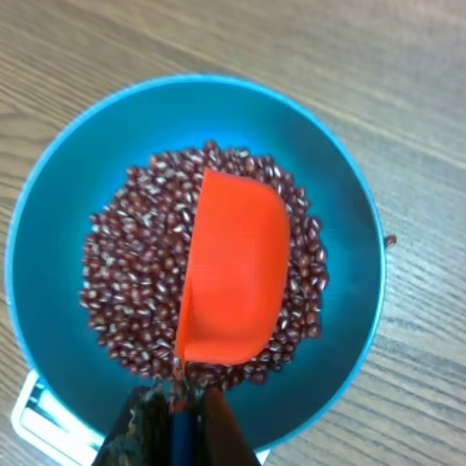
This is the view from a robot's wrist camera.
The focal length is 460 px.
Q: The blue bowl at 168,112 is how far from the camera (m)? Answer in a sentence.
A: The scene depth at the blue bowl at 168,112 is 0.225 meters.
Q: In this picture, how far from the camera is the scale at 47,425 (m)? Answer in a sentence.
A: The distance between the lens and the scale at 47,425 is 0.294 meters.
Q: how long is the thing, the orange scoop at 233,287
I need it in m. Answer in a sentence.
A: The longest visible dimension of the orange scoop at 233,287 is 0.054 meters.
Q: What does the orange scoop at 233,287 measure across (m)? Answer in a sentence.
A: The real width of the orange scoop at 233,287 is roughly 0.028 meters.
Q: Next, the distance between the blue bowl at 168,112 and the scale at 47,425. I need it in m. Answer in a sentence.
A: The estimated distance from the scale at 47,425 to the blue bowl at 168,112 is 0.209 meters.
